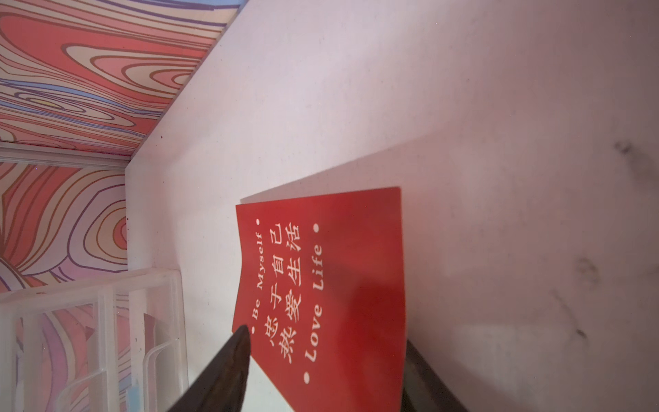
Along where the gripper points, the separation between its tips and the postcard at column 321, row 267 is 0.6 in.
